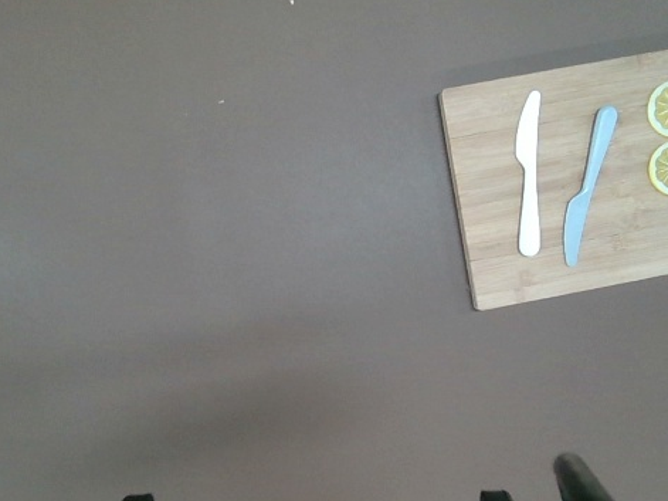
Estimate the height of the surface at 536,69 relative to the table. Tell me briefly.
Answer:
It's 0 millimeters up.
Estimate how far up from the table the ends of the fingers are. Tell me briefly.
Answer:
The tips are 439 millimeters up.
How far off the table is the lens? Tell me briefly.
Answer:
It's 597 millimeters up.
